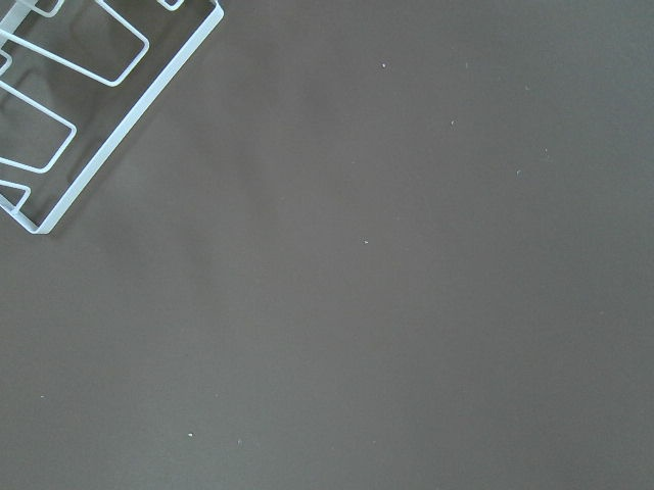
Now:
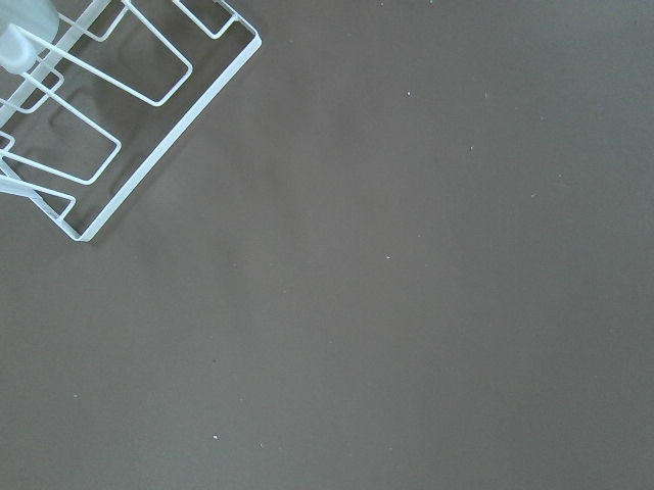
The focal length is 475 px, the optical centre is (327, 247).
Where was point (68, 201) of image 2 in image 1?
[23, 192]
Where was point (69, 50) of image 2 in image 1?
[15, 30]
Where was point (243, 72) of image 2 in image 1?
[205, 47]
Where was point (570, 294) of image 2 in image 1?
[558, 275]
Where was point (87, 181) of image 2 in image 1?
[41, 169]
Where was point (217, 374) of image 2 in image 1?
[189, 369]
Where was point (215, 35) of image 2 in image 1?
[172, 6]
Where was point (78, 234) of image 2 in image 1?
[35, 226]
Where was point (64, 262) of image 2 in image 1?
[23, 257]
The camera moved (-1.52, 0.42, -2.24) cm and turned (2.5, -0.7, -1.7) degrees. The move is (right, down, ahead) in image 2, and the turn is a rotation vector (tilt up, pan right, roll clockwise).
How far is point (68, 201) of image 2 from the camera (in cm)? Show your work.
In image 1: (23, 192)
Lens distortion: small
Corrected for the turn = (23, 192) rotated by (-2.5, 0.7, 1.7) degrees = (34, 204)
Shift in x = 34 - 68 = -34 px
Pixels from centre = 34 - 327 = -293 px
Depth = (focal length * move right - pixels from centre * move ahead) / shift = (475 * (-1.52) - (-293) * (-2.24)) / (-34) = (-722 - 656.32) / (-34) = -1378.32 / (-34) = 40.5 cm
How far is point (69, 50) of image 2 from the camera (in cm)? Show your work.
In image 1: (15, 30)
Lens distortion: small
Corrected for the turn = (15, 30) rotated by (-2.5, 0.7, 1.7) degrees = (35, 47)
Shift in x = 35 - 69 = -34 px
Pixels from centre = 35 - 327 = -292 px
Depth = (focal length * move right - pixels from centre * move ahead) / shift = (475 * (-1.52) - (-292) * (-2.24)) / (-34) = (-722 - 654.08) / (-34) = -1376.08 / (-34) = 40.5 cm
